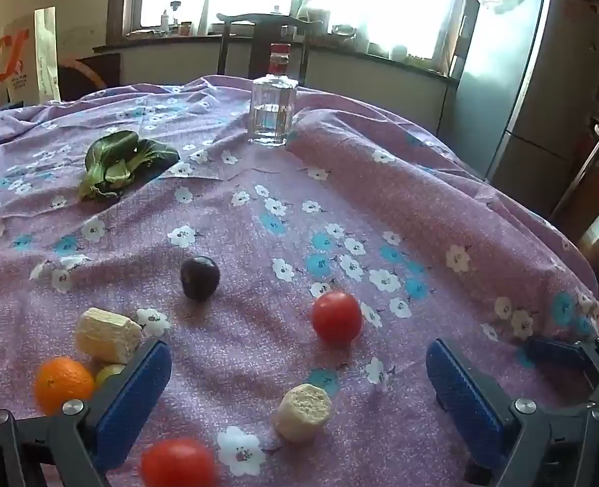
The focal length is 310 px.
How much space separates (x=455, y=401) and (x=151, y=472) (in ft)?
0.385

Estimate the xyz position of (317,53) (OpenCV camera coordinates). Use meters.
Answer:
(0.084, -0.913, 1.288)

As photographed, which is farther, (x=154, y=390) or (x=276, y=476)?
(x=276, y=476)

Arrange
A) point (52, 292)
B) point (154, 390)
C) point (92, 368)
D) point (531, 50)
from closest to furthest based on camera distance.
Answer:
1. point (154, 390)
2. point (92, 368)
3. point (52, 292)
4. point (531, 50)

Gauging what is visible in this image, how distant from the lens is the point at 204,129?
0.429 meters

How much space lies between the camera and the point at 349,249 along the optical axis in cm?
26.0

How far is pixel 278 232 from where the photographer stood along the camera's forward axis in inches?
10.28

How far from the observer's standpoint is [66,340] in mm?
146

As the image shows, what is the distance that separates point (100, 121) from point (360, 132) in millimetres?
425

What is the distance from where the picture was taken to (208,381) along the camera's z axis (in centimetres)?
15.1

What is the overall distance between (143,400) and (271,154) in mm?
336

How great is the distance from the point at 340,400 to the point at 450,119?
1.721 meters

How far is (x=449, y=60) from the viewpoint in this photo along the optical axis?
4.455ft

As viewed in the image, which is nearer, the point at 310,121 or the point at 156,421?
the point at 156,421

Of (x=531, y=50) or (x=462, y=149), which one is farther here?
(x=462, y=149)

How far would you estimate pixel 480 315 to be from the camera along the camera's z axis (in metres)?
0.221

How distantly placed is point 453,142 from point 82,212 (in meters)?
1.673

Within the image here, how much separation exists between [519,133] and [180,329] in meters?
1.402

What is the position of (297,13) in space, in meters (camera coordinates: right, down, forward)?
(-0.010, -1.113, 1.205)

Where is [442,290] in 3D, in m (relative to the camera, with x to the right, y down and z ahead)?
(0.120, 0.039, 0.239)

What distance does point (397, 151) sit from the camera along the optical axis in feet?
1.372

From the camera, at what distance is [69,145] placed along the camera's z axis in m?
0.351

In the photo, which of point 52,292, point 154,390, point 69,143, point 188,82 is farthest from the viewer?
point 188,82
